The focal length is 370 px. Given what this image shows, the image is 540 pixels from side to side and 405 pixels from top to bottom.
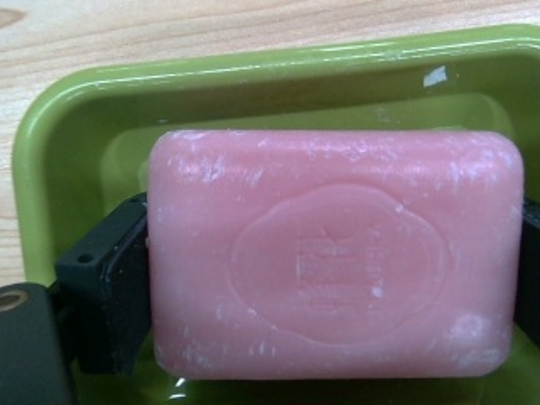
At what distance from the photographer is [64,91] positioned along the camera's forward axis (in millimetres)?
79

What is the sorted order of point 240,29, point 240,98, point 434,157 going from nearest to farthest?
1. point 434,157
2. point 240,98
3. point 240,29

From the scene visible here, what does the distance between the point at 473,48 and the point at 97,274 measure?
0.09 metres

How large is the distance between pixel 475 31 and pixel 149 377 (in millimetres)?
116

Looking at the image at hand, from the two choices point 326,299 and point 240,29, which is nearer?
point 326,299

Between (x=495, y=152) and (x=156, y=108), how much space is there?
7.3 centimetres

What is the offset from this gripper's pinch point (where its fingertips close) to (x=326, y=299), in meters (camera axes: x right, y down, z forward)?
(-0.004, 0.011, -0.044)

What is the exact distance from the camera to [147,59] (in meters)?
0.12

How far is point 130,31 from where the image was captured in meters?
0.12

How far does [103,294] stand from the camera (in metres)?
0.06

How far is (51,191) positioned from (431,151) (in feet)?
0.26

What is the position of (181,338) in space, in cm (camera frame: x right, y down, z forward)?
(-1.7, 2.7, 7.3)

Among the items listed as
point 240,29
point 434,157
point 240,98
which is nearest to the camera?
point 434,157

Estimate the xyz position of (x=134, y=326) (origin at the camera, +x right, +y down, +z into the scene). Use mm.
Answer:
(-27, 25, 74)

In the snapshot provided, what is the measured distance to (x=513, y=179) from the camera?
65 millimetres

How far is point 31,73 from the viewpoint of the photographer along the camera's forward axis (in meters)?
0.12

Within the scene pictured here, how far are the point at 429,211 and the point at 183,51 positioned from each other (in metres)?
0.09

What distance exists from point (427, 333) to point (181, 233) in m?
0.05

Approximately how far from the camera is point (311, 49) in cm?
7.7

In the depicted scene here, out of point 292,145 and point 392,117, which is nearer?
point 292,145

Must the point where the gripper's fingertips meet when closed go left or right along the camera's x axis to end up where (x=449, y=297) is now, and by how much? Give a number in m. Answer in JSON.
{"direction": "right", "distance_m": 0.019}

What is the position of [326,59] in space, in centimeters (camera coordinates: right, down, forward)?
(1.2, -3.0, 7.7)

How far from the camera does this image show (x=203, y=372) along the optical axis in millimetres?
76

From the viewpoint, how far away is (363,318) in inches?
2.72

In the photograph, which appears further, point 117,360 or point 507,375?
point 507,375

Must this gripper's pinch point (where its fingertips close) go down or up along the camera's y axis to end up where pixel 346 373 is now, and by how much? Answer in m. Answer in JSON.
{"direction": "down", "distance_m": 0.027}

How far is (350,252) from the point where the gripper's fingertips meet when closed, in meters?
0.05
